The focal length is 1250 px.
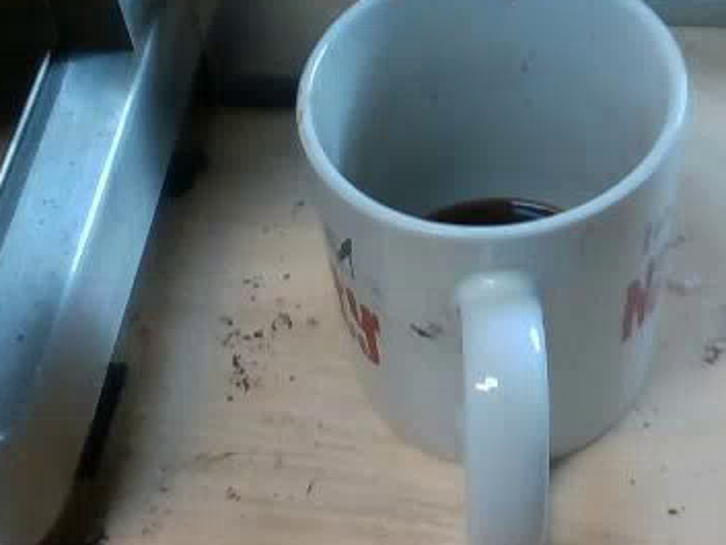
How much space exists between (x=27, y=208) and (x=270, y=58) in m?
0.111

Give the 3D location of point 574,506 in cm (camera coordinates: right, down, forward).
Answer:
(5.3, 5.9, 31.1)

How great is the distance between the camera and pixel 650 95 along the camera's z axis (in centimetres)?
28.2

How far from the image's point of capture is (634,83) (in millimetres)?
289

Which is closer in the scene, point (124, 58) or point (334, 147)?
point (334, 147)

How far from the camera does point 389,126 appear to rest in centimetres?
31.2

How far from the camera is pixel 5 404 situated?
0.286 metres

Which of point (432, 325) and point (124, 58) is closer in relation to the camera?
point (432, 325)

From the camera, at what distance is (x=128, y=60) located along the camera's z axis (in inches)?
13.79

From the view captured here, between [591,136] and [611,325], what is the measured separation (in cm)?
5.5

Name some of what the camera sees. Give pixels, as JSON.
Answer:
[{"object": "white mug", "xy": [490, 214]}]

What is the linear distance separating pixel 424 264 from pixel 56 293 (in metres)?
0.098

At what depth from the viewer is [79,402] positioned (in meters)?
0.310

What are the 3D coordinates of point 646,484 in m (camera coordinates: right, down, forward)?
(0.071, 0.053, 0.313)

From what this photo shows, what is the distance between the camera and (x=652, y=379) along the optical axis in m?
0.332

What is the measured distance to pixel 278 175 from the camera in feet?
1.282

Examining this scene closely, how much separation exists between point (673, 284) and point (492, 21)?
0.095 m

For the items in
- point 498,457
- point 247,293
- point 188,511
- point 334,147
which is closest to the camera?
point 498,457
